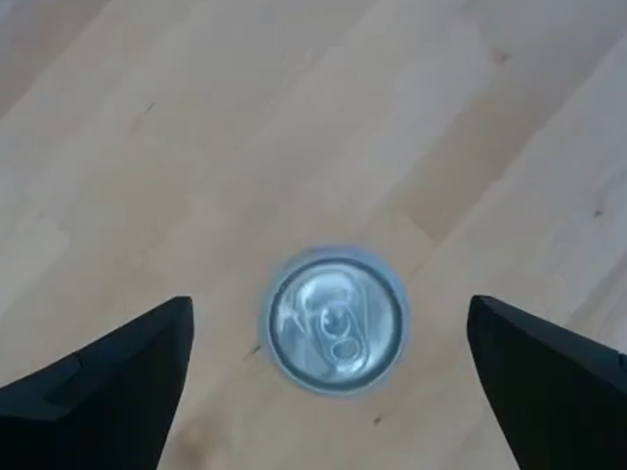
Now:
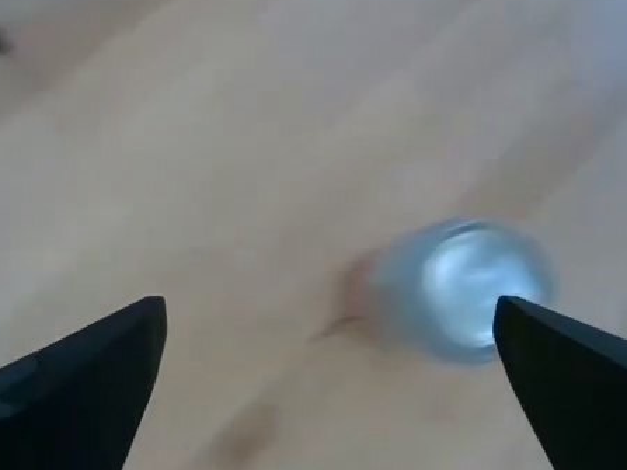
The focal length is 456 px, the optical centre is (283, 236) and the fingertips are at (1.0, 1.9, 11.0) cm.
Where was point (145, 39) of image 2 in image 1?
[65, 74]
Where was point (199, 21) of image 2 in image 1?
[114, 46]
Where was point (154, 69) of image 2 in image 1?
[77, 102]
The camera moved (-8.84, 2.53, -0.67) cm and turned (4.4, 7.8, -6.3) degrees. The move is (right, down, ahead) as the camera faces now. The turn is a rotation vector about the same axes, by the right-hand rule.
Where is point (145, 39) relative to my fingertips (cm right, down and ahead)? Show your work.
Match in image 1: (65, 74)
Lens distortion: small
Corrected for the turn = (65, 74) rotated by (-4.4, -7.8, 6.3) degrees = (9, 75)
Parallax in x = 9 - 145 = -136 px
Pixels from centre = 9 - 283 = -274 px
Depth = (focal length * move right - pixels from centre * move ahead) / parallax = (456 * (-8.84) - (-274) * (-0.67)) / (-136) = (-4031.04 - 183.58) / (-136) = -4214.62 / (-136) = 31.0 cm
Right of the camera ~ -9.5 cm
Down from the camera ~ -13.5 cm
From the fingertips = (right, down, depth) - fingertips = (-9.5, -13.5, 31.0) - (1.0, 1.9, 11.0) = (-10.5, -15.4, 20.0) cm
Is that point where the fingertips would close? no
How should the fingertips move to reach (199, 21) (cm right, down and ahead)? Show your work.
Match in image 1: (114, 46)
Lens distortion: small
Corrected for the turn = (114, 46) rotated by (-4.4, -7.8, 6.3) degrees = (67, 55)
Parallax in x = 67 - 199 = -132 px
Pixels from centre = 67 - 283 = -216 px
Depth = (focal length * move right - pixels from centre * move ahead) / parallax = (456 * (-8.84) - (-216) * (-0.67)) / (-132) = (-4031.04 - 144.72) / (-132) = -4175.76 / (-132) = 31.6 cm
Right of the camera ~ -5.8 cm
Down from the camera ~ -15.1 cm
From the fingertips = (right, down, depth) - fingertips = (-5.8, -15.1, 31.6) - (1.0, 1.9, 11.0) = (-6.8, -17.0, 20.6) cm
Is that point where the fingertips would close? no
